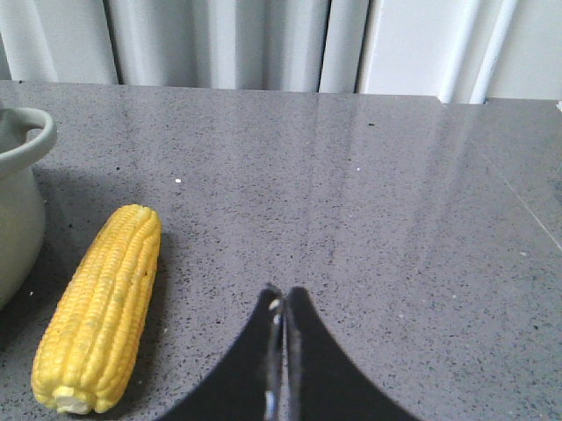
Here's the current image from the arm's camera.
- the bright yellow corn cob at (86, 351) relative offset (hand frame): 0.10 m to the left, 0.08 m down and 0.08 m forward.
